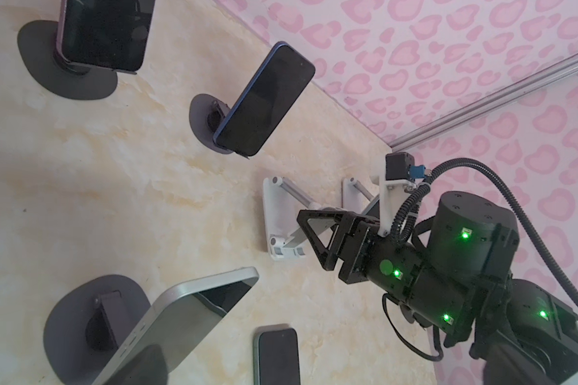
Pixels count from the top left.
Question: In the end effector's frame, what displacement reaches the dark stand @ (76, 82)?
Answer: 249 millimeters left, then 16 millimeters up, then 284 millimeters forward

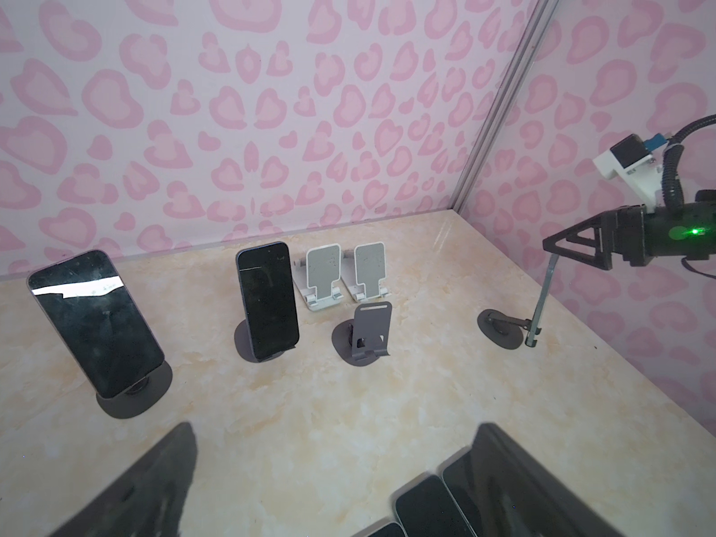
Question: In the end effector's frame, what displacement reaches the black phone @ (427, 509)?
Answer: 110 millimeters right, then 300 millimeters down, then 131 millimeters forward

